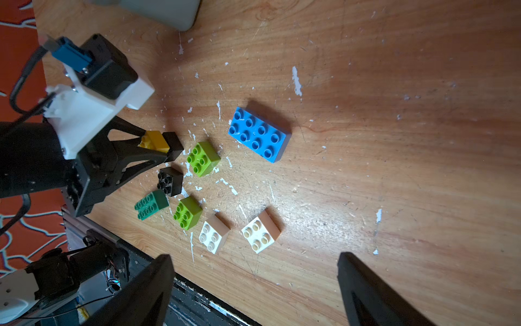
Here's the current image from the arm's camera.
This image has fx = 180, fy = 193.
Q: If the items were listed from top to bottom as they appear in the image, would the blue brick at 257,135 come before the white cube at 261,232?
A: Yes
Q: If the photo were flipped upside down, which of the white cube at 261,232 or the blue brick at 257,135 would end up nearer the bottom edge?
A: The blue brick
